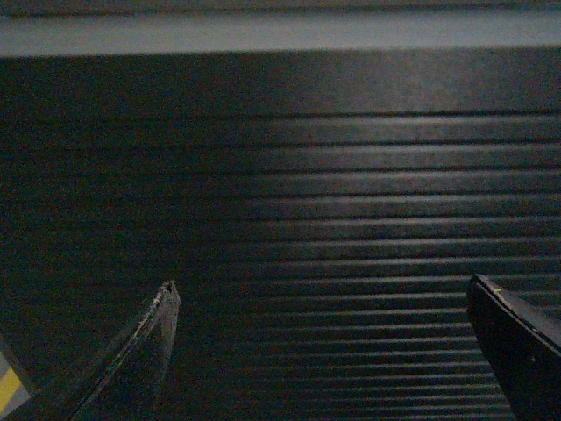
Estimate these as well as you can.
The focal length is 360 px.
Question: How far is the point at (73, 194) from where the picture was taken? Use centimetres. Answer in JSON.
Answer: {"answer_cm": 29.5}

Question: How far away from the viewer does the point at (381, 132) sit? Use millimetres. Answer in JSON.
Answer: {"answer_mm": 274}

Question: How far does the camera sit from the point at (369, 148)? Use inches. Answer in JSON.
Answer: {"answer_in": 11.1}

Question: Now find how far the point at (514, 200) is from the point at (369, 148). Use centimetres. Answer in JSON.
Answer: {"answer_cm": 13.7}

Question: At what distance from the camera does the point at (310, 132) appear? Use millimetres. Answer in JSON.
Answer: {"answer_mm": 272}

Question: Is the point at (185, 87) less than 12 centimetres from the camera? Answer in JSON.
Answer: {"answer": false}

